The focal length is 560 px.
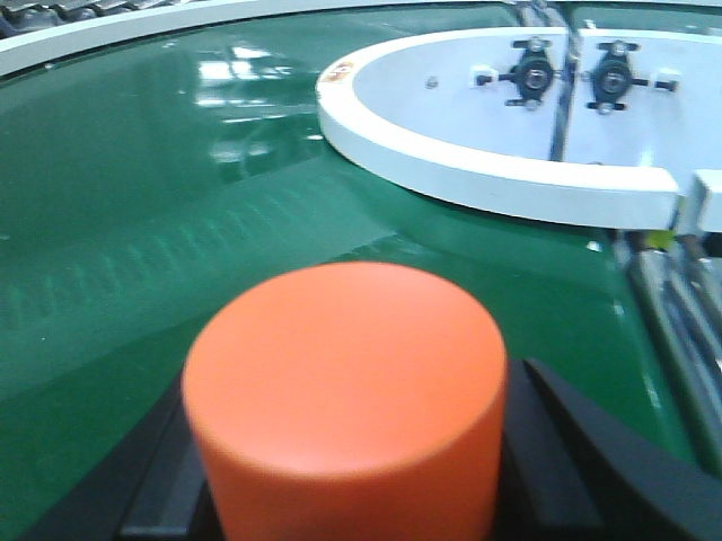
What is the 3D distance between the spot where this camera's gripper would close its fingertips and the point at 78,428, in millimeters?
205

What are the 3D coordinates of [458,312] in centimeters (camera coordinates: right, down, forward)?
(1.5, 0.9, 8.8)

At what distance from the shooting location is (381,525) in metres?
0.070

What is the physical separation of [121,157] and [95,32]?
1.659 feet

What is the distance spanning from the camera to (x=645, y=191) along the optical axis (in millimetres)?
384

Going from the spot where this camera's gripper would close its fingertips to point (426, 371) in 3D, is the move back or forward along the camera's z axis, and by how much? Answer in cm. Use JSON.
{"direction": "back", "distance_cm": 4.2}

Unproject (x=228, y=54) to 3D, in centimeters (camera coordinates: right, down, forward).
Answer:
(-21.7, -32.0, 90.2)

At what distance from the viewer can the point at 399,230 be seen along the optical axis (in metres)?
0.417

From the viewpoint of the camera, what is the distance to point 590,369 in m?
0.294

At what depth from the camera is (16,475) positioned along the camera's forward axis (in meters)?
0.244

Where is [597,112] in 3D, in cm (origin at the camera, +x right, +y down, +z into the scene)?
(35.3, -21.3, 85.0)

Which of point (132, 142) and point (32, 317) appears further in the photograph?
point (132, 142)

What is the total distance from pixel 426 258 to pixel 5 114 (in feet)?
1.909

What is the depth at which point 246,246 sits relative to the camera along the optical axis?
40.4 cm

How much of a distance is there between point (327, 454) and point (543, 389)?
0.165 feet

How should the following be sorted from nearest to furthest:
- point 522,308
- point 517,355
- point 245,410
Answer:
point 245,410
point 517,355
point 522,308

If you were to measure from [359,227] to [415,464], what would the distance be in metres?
0.358

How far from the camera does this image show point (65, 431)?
0.868 ft

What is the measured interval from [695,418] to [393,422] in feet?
0.843

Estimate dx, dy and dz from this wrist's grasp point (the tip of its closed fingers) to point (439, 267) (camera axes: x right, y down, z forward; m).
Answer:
(0.051, -0.020, 0.255)

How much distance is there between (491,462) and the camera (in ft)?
0.263

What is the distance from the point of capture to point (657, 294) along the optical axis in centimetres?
34.8

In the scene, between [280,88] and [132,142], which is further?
[280,88]

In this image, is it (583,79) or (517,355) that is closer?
(517,355)

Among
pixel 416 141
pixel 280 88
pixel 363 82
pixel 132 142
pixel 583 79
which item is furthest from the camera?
pixel 583 79

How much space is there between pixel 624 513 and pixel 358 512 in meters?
0.035

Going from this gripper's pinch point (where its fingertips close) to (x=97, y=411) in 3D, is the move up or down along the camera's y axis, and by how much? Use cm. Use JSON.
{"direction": "down", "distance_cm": 4.8}
